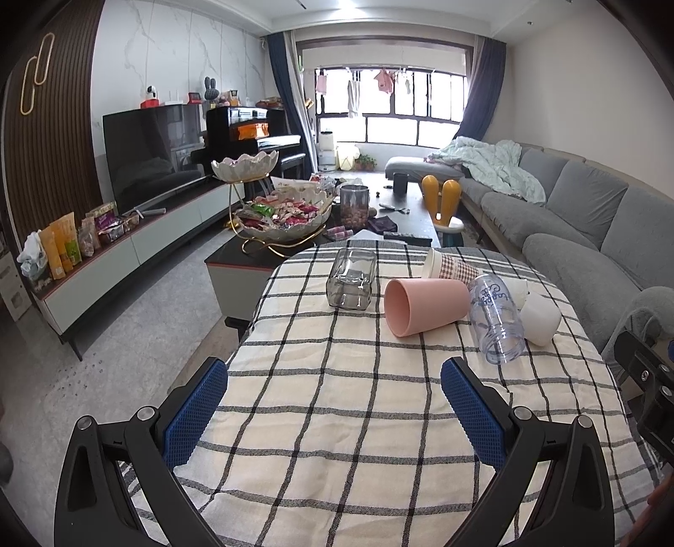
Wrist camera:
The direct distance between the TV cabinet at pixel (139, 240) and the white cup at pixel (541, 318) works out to 1.702 m.
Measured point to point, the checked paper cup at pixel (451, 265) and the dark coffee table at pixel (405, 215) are 0.697 m apart.
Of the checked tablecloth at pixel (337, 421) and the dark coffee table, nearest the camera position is the checked tablecloth.
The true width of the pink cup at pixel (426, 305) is 0.066 m.
